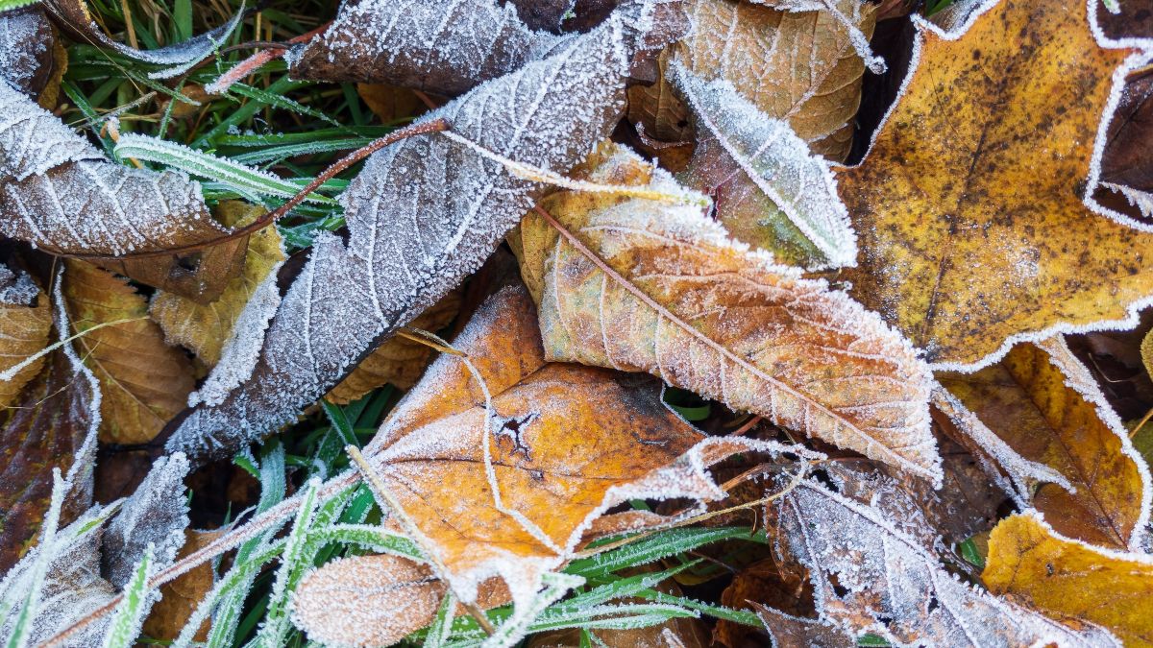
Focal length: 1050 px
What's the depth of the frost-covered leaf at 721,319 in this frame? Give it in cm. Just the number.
19.6
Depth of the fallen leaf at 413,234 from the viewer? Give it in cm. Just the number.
20.3
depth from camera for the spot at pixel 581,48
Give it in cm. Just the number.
19.1
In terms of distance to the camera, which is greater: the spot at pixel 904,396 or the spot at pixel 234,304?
spot at pixel 234,304
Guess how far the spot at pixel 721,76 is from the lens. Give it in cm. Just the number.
21.4
